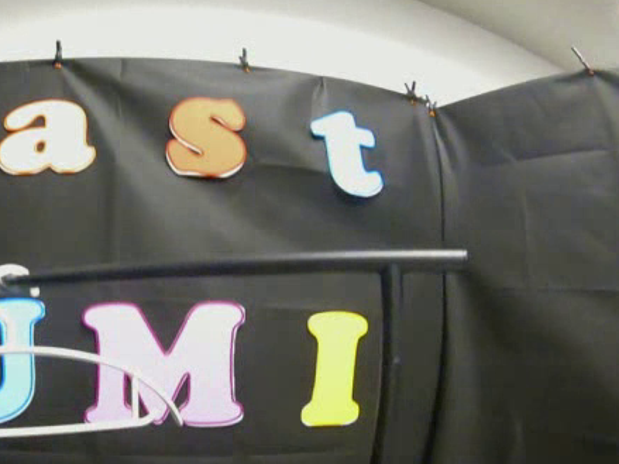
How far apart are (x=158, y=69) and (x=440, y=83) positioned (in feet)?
3.910

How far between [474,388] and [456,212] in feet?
1.796

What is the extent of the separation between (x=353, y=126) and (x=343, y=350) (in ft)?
2.354

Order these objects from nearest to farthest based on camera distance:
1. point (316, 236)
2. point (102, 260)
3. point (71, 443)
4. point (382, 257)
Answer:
1. point (382, 257)
2. point (71, 443)
3. point (102, 260)
4. point (316, 236)

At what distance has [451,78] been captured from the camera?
186.9 cm

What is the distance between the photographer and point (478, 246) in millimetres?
1217

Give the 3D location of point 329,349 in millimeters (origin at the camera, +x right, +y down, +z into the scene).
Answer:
(53, 299, 1021)

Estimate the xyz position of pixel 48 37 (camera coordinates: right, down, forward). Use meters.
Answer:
(-0.693, -0.747, 1.130)

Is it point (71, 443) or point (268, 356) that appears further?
point (268, 356)

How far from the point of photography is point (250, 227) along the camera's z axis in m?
1.069

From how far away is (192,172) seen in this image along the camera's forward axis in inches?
41.51

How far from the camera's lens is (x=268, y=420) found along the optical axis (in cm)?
91.1

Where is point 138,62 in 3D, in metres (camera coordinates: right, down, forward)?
(-0.403, -0.551, 1.114)

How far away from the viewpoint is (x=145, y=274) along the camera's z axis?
0.336 meters

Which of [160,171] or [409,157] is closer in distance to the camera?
[160,171]

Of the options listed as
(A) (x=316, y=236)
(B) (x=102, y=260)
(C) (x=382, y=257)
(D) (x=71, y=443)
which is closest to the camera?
(C) (x=382, y=257)

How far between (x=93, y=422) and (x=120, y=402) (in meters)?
0.075

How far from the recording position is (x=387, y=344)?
302mm

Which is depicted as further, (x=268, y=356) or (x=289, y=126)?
(x=289, y=126)

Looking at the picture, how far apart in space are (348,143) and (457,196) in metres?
0.365

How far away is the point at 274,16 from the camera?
1.580 metres

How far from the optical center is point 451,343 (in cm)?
114.1

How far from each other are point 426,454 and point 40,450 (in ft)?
3.171
